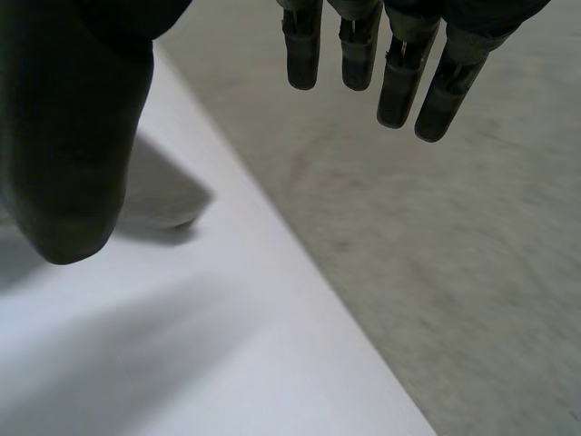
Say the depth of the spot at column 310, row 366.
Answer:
roughly 51.4 cm
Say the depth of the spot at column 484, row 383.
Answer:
roughly 60.8 cm
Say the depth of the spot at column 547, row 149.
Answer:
roughly 54.8 cm
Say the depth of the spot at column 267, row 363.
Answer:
roughly 46.4 cm
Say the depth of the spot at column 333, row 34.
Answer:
roughly 67.7 cm
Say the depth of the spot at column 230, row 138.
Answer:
roughly 78.7 cm
